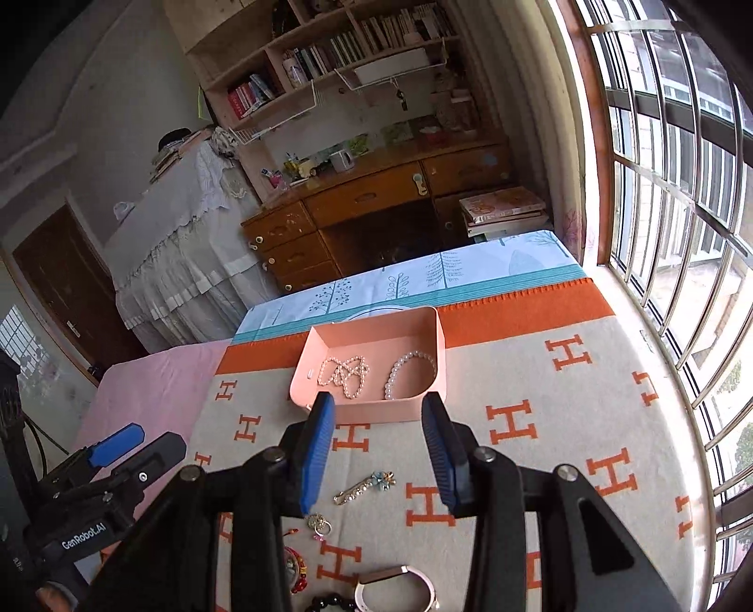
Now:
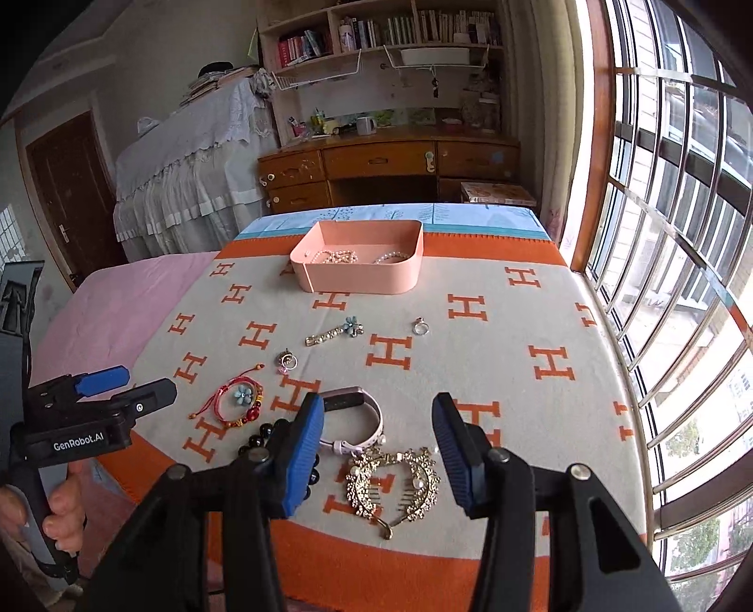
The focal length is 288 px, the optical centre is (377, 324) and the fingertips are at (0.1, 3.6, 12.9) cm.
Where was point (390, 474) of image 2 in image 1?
out of view
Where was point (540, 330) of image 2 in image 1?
[598, 431]
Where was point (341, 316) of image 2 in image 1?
[367, 461]
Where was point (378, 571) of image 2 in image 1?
out of view
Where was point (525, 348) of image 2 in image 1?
[584, 464]
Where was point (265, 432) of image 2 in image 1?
[319, 604]
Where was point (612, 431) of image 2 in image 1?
[672, 533]
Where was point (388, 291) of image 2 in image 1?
[413, 417]
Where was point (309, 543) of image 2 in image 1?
out of view
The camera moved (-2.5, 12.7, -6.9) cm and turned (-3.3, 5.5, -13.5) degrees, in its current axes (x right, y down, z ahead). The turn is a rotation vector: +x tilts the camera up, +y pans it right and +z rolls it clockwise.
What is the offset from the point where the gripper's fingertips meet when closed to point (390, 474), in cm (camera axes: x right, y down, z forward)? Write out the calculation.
Same point in image 1: out of view, so can't triangulate
Depth ≈ 21.0 cm
Right of the camera ≈ 1.1 cm
Down from the camera ≈ 12.1 cm
From the fingertips = (right, down, depth) - fingertips = (1.1, 12.1, 21.0) - (0.1, 3.6, 12.9) = (1.0, 8.5, 8.1) cm
Between the fingers? no
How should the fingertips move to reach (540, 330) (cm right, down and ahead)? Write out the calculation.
Same point in image 1: (598, 431)
Lens distortion: too large to triangulate
Depth ≈ 29.3 cm
Right of the camera ≈ 18.7 cm
Down from the camera ≈ 0.7 cm
From the fingertips = (right, down, depth) - fingertips = (18.7, 0.7, 29.3) - (0.1, 3.6, 12.9) = (18.6, -2.9, 16.4) cm
Between the fingers? no
